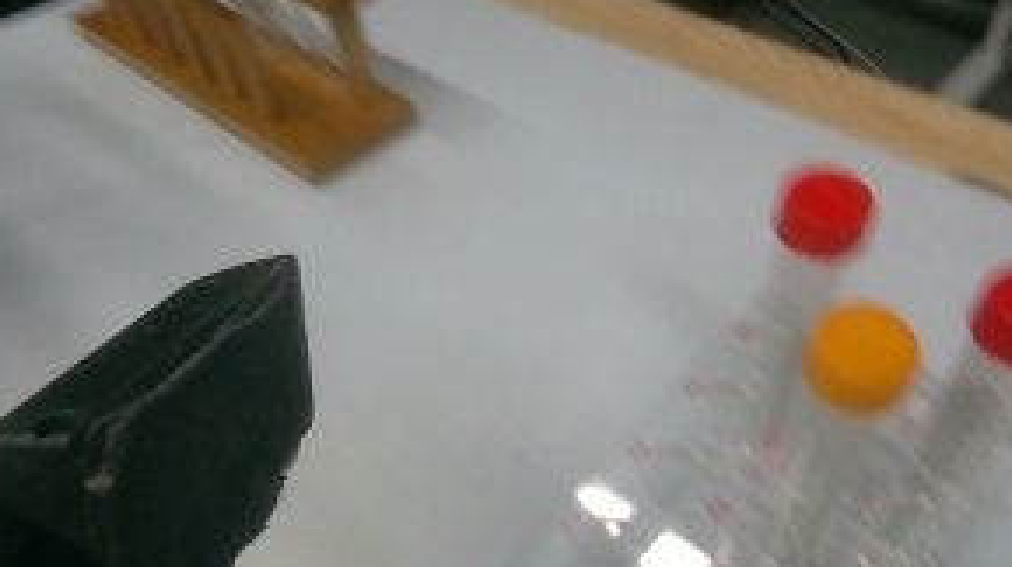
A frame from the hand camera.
width of the cap at pixel (863, 365) - 21 mm
depth reading for the cap at pixel (863, 365) - 143 mm
